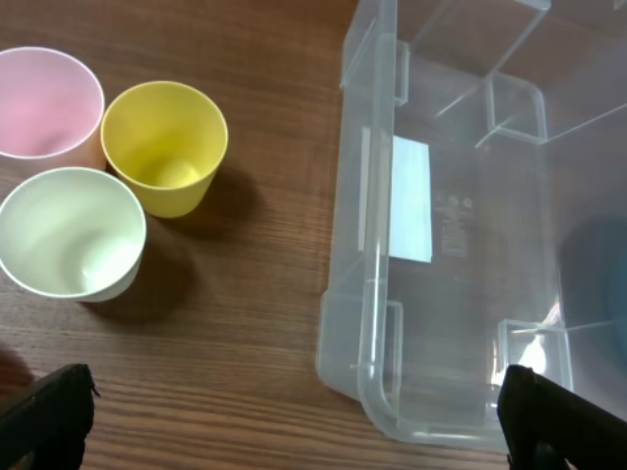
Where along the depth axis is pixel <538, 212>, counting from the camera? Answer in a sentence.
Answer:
The camera is separated from pixel <538, 212> by 44.1 cm.
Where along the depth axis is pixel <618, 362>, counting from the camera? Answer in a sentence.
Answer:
The camera is separated from pixel <618, 362> by 36.2 cm.
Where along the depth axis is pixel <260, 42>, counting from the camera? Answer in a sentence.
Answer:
The camera is separated from pixel <260, 42> by 40.7 cm.
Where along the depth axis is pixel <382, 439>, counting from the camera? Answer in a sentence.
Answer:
The camera is separated from pixel <382, 439> by 32.6 cm.
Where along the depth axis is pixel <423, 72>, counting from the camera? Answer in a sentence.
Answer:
The camera is separated from pixel <423, 72> by 45.4 cm.
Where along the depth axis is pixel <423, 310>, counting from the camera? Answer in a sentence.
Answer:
The camera is separated from pixel <423, 310> by 37.0 cm.
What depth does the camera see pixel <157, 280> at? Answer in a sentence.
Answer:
From where the picture was taken, pixel <157, 280> is about 31.3 cm away.
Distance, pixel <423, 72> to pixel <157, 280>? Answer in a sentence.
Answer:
The vector from pixel <423, 72> to pixel <157, 280> has a length of 34.2 cm.
